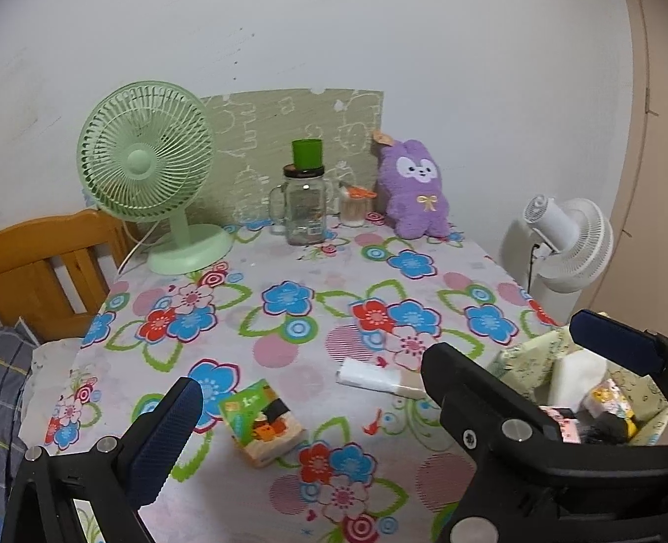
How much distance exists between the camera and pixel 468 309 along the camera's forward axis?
1.355 feet

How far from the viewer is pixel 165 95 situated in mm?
311

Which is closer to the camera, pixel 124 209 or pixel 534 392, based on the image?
pixel 534 392

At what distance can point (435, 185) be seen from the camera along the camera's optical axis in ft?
1.93

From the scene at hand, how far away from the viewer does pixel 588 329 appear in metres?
0.11

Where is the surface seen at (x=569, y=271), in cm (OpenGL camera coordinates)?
(62.7, 1.2, -63.2)

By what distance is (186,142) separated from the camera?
0.36 metres

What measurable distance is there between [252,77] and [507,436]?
25.60 inches

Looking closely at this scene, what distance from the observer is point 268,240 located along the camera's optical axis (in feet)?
1.92

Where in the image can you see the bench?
(26, 253)

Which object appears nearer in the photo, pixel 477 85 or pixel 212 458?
pixel 212 458

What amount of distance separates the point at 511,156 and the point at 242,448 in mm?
896

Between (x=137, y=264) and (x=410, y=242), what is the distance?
0.54 metres

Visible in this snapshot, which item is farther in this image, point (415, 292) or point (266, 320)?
point (415, 292)

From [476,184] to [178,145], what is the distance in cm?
70.9

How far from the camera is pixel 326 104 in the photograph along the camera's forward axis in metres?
0.57

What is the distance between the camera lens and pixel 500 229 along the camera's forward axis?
833 millimetres

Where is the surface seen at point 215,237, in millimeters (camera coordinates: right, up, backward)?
(-226, 68, -552)
